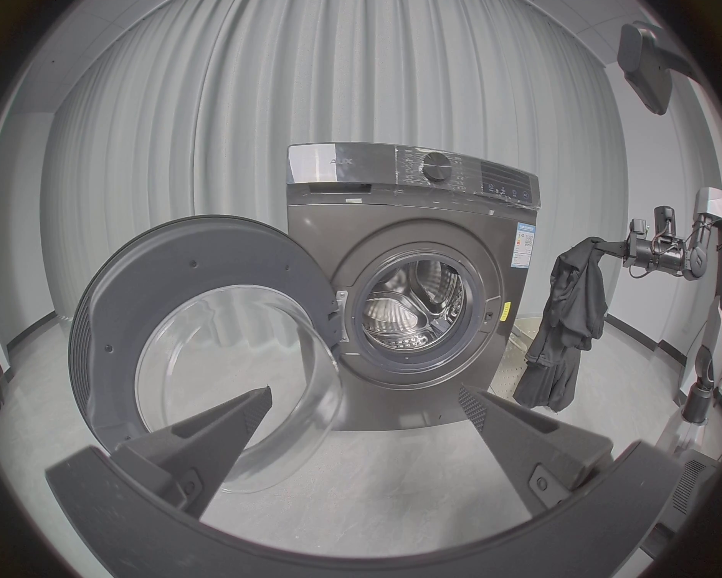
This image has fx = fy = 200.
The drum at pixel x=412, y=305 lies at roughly 78.7 cm from the camera.
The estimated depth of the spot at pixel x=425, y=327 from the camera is 81.7 cm.
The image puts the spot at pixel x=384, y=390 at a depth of 54.0 cm.
